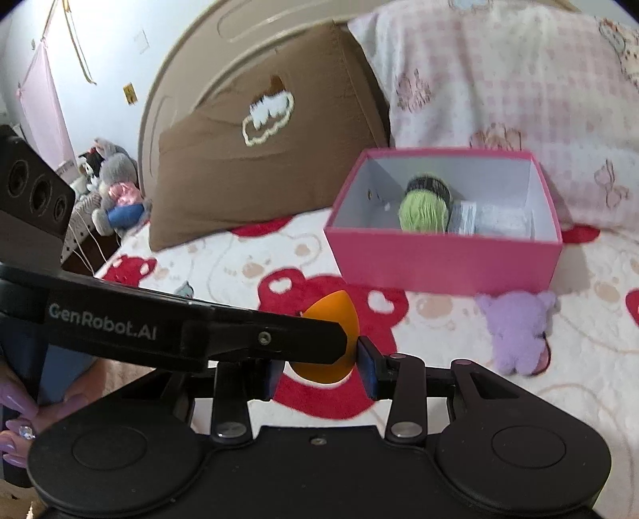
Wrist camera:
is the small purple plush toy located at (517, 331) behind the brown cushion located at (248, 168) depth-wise nope
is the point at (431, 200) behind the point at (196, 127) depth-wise nope
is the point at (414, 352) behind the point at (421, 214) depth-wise nope
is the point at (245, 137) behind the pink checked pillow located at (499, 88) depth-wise yep
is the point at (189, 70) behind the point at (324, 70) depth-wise yep
